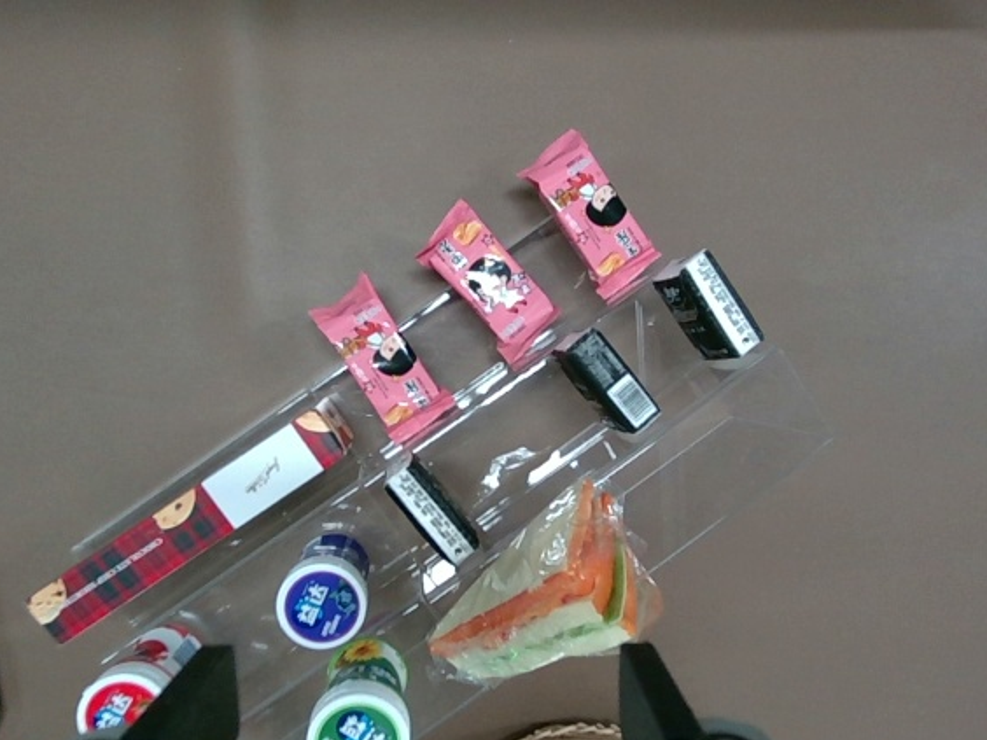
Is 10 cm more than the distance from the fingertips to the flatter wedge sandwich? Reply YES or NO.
NO.
